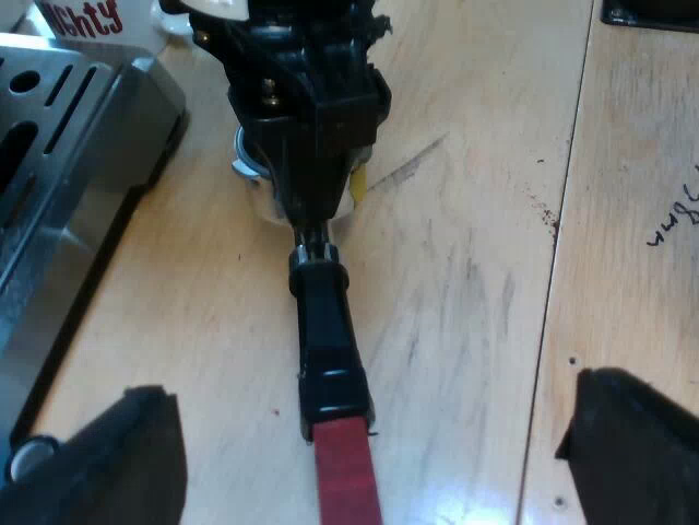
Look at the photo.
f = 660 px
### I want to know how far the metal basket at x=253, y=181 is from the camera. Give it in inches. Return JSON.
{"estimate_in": 11.7}

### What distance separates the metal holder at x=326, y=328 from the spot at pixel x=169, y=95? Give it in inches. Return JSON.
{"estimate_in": 9.4}

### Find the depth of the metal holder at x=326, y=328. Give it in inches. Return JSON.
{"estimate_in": 9.9}

